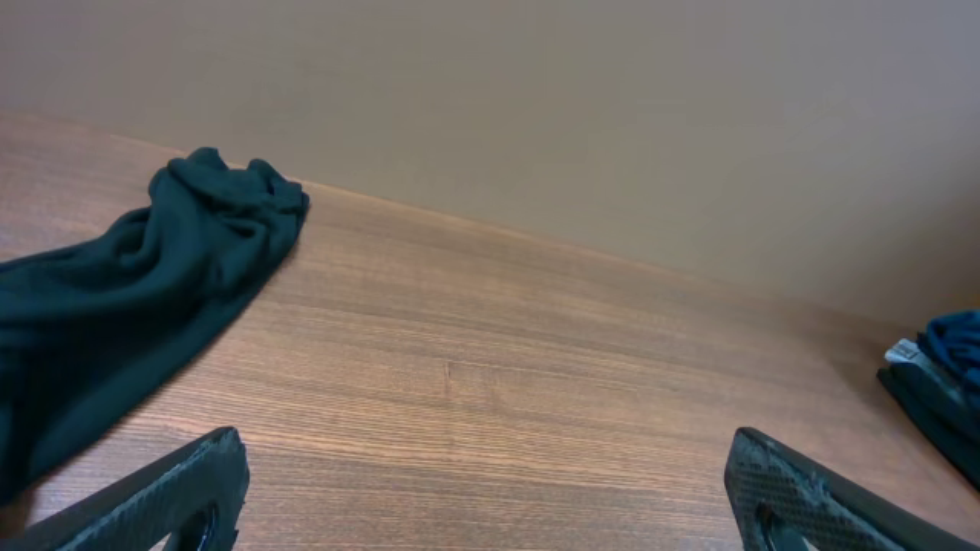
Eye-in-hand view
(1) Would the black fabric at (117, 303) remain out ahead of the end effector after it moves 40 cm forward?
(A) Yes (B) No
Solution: B
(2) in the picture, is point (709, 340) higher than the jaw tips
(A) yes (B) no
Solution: A
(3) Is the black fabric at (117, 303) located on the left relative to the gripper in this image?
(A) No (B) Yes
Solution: B
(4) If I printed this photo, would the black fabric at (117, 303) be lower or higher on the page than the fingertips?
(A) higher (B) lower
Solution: A
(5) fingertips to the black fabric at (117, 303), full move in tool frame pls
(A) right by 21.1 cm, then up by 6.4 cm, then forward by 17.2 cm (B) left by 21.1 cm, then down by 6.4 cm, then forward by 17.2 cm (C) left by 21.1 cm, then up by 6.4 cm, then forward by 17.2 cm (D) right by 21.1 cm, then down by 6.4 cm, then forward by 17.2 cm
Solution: B
